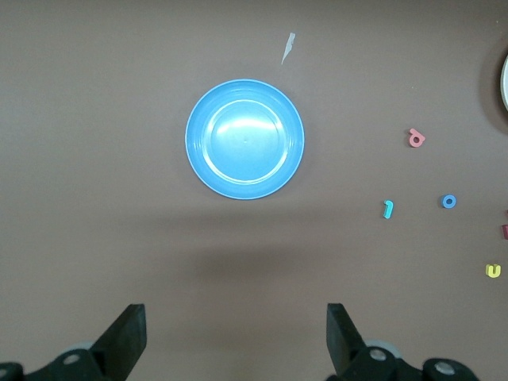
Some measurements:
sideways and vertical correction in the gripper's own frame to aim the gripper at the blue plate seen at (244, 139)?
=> left: 0.010 m, up: 0.123 m
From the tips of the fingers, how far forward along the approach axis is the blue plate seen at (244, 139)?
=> 0.376 m
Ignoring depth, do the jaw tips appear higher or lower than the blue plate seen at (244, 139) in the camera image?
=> lower
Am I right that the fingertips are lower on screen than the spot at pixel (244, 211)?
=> yes
